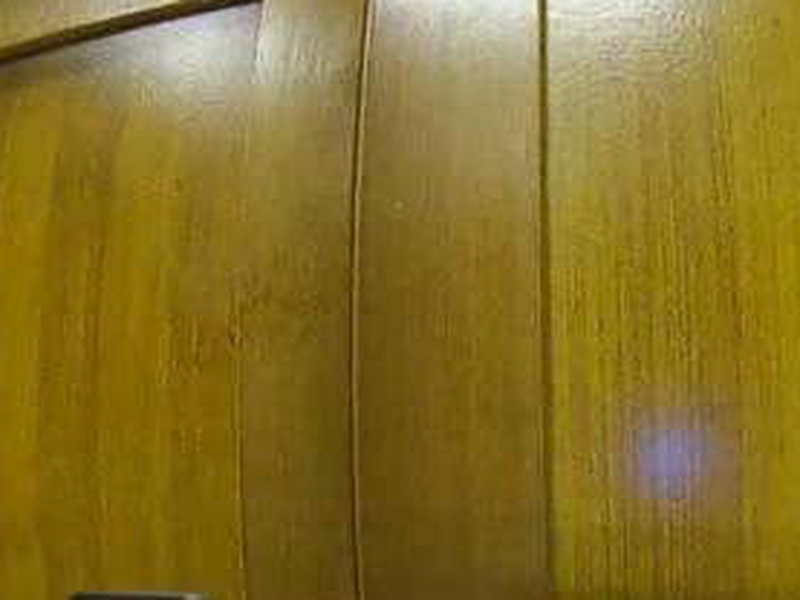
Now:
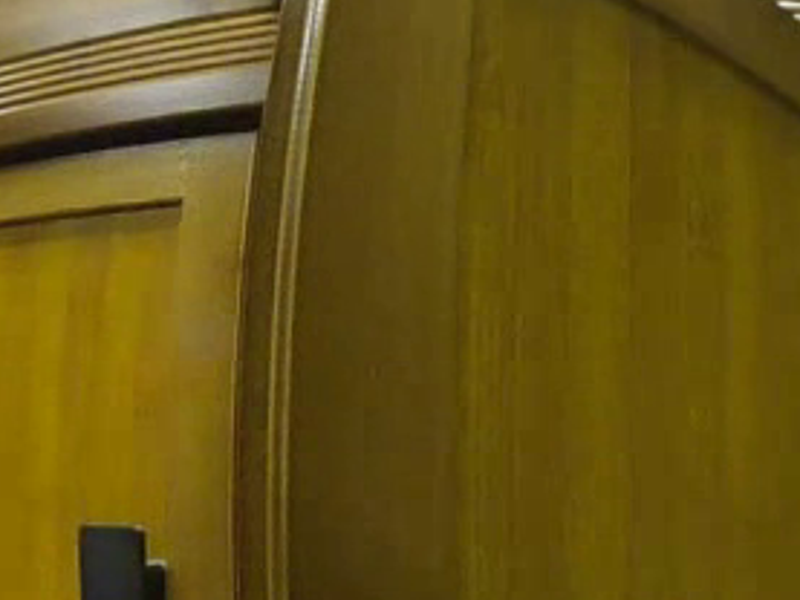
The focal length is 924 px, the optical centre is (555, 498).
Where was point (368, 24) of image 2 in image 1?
moved
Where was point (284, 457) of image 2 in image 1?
moved
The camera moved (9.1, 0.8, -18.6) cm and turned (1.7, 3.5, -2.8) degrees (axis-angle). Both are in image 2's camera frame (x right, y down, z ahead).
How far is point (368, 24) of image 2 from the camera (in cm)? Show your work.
Match in image 1: it moved, so can't triangulate
Estimated depth ≈ 15.4 cm
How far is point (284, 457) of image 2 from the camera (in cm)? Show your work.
Match in image 1: it moved, so can't triangulate
Estimated depth ≈ 15.3 cm
